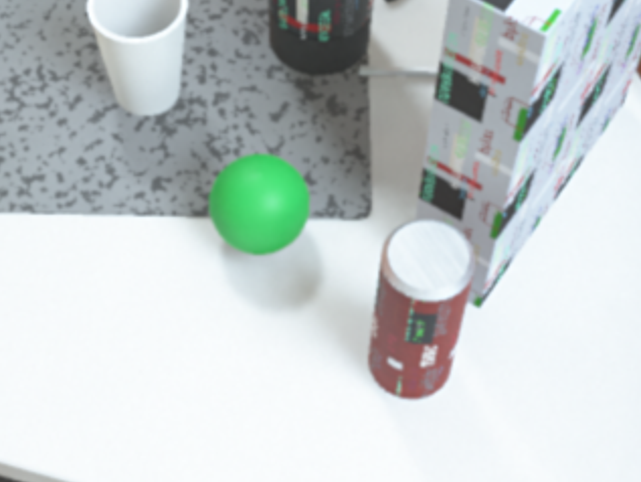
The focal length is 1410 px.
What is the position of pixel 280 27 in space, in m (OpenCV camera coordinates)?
(-0.029, -0.153, 1.006)

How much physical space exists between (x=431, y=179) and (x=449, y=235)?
6.0cm

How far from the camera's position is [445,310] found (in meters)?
0.80

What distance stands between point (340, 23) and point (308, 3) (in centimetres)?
3.2

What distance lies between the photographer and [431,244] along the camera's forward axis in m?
0.80

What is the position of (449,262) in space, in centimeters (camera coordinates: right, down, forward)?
(7.2, 1.2, 79.6)

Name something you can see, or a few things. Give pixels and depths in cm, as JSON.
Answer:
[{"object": "cup", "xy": [140, 15], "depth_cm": 98.9}, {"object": "can", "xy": [419, 308], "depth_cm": 79.7}]

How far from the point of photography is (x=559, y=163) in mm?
918

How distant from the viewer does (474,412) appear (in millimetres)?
896

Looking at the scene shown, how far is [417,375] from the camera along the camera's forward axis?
34.06 inches

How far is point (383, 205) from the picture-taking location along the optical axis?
976 millimetres

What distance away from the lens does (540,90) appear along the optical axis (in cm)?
75.5

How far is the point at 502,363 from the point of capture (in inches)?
36.01
